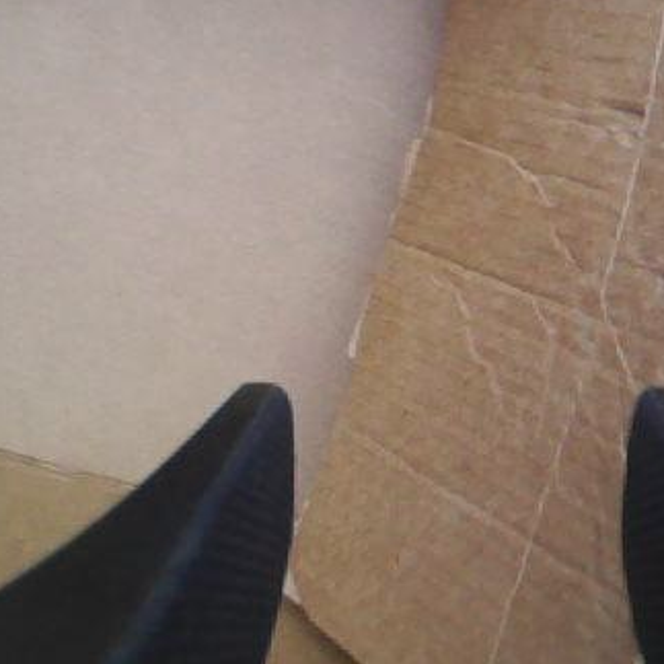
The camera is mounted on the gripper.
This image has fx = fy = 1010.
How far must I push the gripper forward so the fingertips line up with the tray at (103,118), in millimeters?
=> Roughly 177 mm.
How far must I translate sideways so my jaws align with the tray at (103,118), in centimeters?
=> Left: 10.0 cm.
